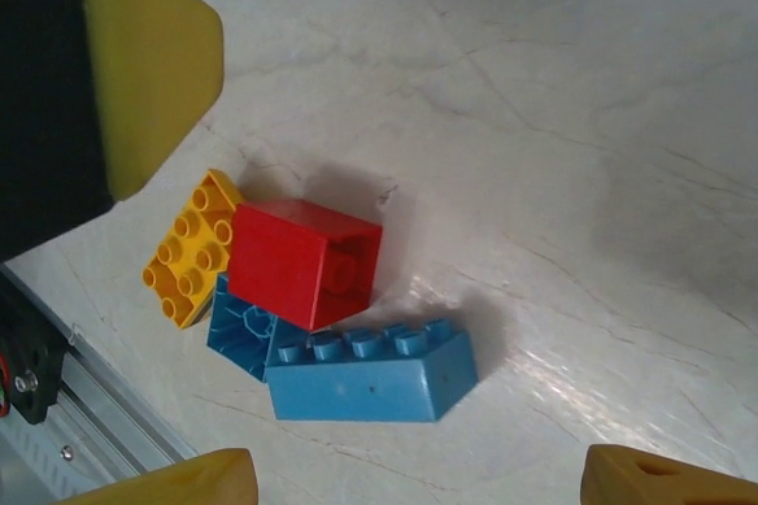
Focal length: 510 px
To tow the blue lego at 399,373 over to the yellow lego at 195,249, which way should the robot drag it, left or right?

left

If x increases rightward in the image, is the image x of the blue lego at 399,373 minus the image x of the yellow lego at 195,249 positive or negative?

positive

